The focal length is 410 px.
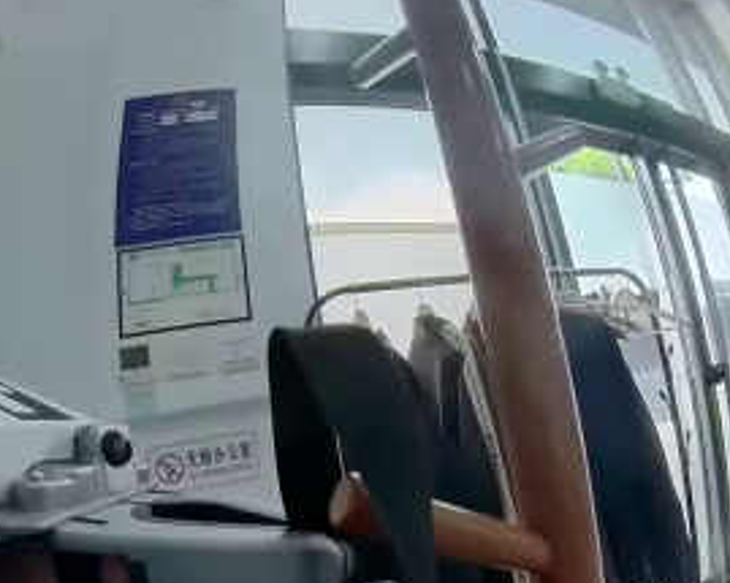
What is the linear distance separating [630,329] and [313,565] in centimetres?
94.0

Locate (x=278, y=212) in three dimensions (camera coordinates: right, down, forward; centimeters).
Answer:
(-21.1, -19.4, 104.5)

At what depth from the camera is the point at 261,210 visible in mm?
1038

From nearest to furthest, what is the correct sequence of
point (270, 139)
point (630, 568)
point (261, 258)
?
point (630, 568), point (261, 258), point (270, 139)

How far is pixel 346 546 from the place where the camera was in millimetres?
125

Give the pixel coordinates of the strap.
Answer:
(356, 416)

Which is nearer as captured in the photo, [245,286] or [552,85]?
[245,286]

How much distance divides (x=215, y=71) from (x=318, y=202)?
0.526 meters

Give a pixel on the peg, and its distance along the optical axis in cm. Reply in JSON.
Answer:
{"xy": [465, 532], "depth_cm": 12.0}

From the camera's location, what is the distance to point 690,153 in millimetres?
2084

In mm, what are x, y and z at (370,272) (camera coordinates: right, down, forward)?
(18, -64, 1421)

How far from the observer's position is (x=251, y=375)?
0.892 metres

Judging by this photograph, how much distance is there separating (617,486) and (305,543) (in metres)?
0.803

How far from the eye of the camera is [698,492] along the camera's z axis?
1356mm

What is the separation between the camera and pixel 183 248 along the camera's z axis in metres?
0.969

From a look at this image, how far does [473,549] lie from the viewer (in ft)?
0.392

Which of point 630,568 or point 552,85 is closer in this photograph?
point 630,568

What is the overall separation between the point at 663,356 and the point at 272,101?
135.8 centimetres

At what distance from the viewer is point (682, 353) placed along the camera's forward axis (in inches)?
61.51
